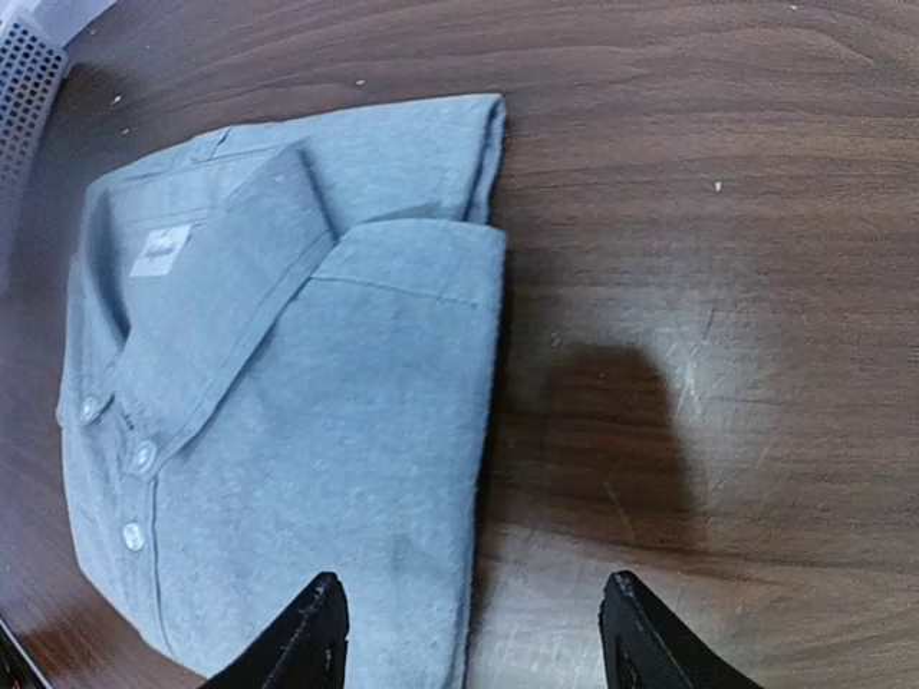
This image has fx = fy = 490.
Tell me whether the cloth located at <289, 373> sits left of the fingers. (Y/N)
Y

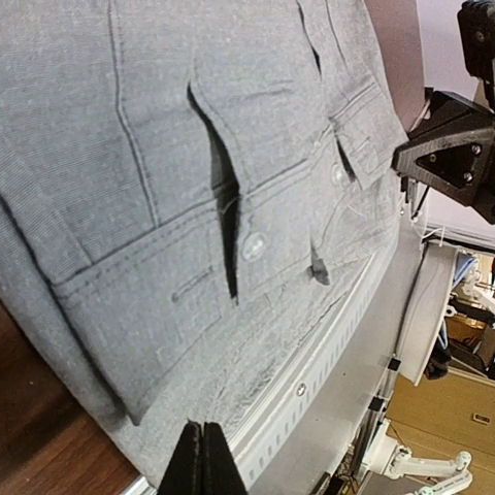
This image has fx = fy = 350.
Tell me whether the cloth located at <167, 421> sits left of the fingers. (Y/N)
Y

